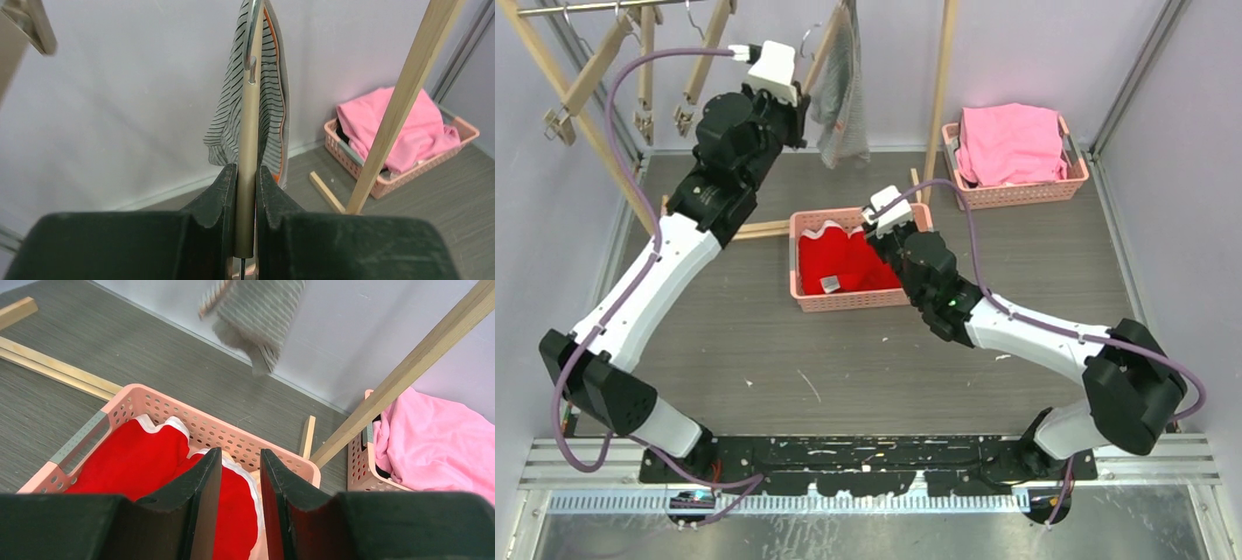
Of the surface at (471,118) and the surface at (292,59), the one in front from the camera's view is the surface at (292,59).
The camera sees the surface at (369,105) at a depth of 0.627m.
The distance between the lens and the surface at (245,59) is 0.149m.
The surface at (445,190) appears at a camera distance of 0.582m.
